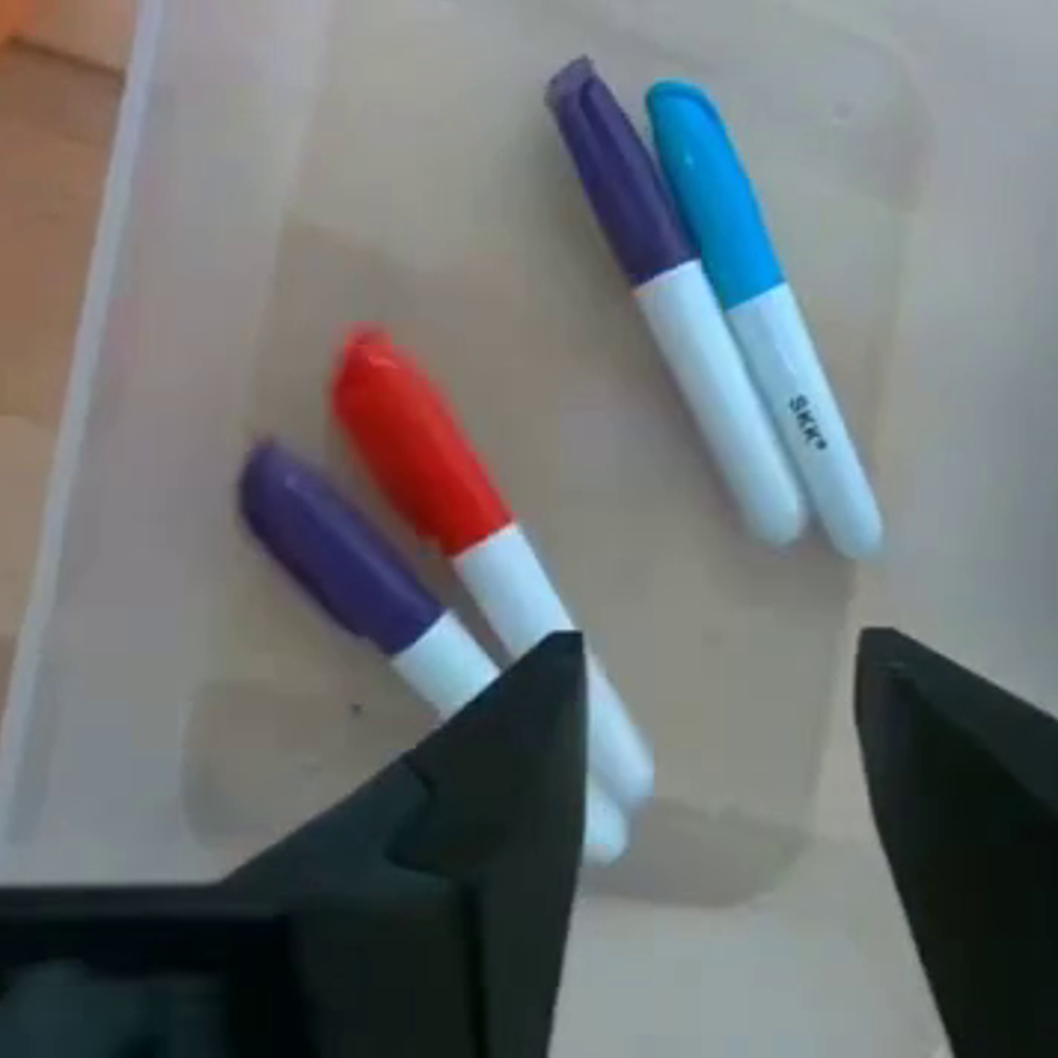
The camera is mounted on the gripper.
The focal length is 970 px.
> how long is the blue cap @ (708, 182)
Approximately 3.9 centimeters.
